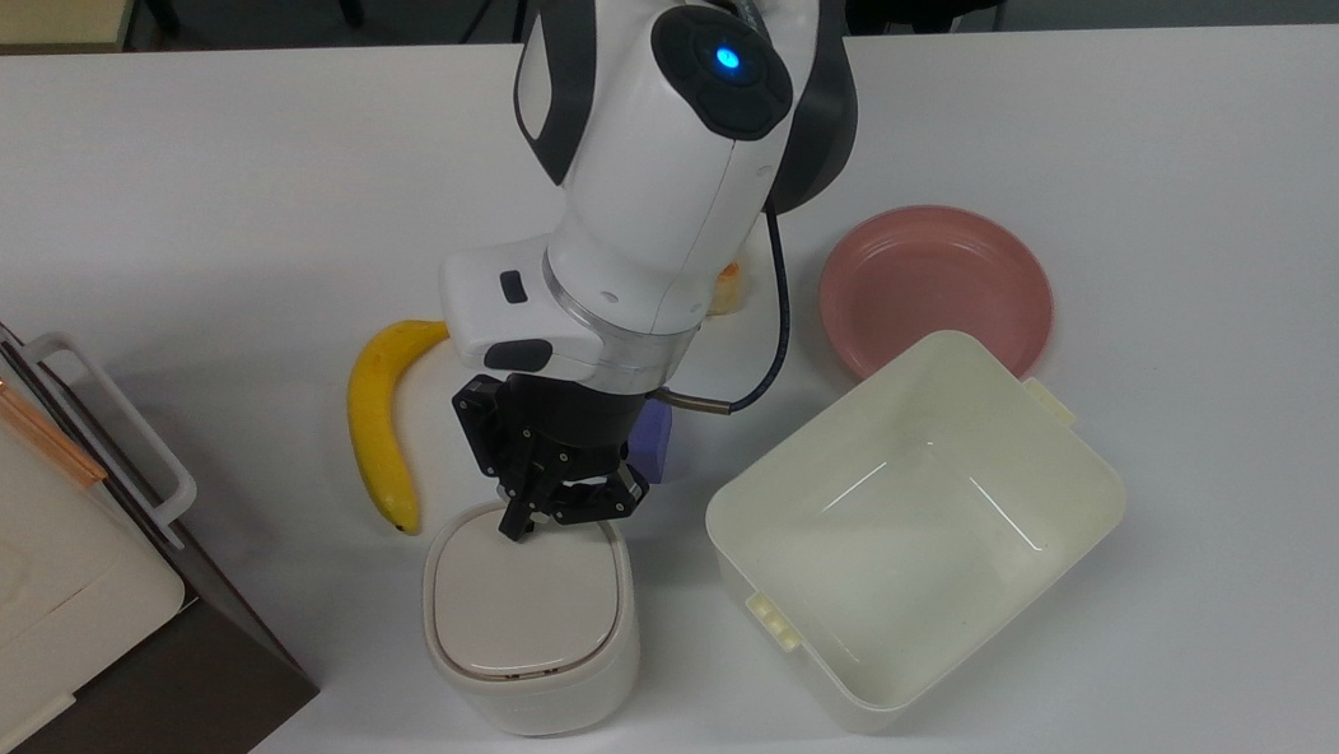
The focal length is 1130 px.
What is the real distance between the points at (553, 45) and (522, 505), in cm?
29.4
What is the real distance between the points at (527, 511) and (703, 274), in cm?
23.9
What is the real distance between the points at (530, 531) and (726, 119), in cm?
33.7
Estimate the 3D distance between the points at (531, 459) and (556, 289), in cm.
15.1
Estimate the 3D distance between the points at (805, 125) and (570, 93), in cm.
12.9
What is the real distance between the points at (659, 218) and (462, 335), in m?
0.116
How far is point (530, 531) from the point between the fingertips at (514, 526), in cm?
1.9
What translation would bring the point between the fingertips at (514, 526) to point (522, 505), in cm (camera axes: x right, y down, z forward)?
0.9, -1.5, -1.8
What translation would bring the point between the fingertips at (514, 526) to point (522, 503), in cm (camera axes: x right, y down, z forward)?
1.0, -1.6, -2.3
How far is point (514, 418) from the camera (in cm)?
66.0
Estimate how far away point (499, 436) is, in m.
0.702
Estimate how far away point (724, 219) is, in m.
0.510
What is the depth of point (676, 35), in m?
0.482
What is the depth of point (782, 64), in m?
0.508
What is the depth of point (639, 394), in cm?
61.2
